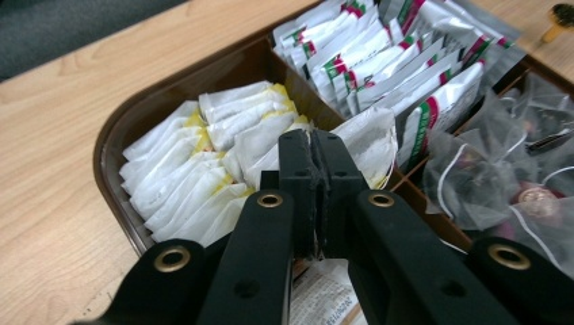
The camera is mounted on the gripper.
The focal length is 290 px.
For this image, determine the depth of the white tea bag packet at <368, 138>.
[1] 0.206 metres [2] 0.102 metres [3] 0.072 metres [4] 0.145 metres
[4]
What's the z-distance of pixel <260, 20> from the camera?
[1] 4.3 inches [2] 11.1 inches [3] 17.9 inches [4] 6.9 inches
[2]
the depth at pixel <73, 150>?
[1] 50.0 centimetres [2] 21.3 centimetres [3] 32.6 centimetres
[2]
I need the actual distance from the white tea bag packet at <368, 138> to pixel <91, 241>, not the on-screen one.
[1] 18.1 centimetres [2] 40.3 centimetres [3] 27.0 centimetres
[1]
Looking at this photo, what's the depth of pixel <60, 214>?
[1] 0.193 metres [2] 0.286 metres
[1]
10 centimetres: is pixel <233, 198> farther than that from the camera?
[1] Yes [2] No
[1]
